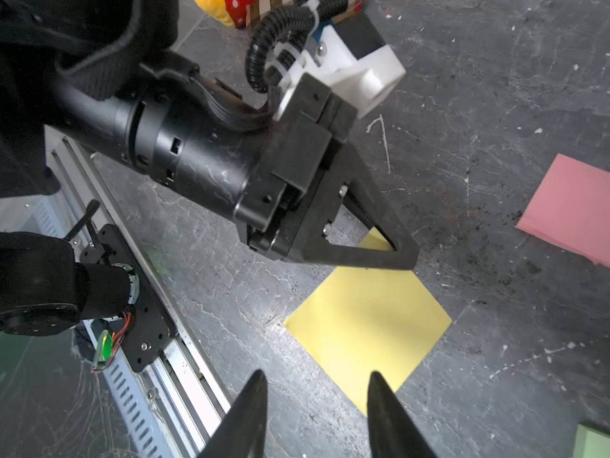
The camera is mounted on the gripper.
1. Does the pink page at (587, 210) appear somewhere other than left of the photo's centre? Answer in JSON.
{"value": "yes"}
2. A stop to keep the pink page from being shoved away by the gripper should go on which side of the pink page, left or right, in the camera's view? Answer in JSON.
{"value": "right"}
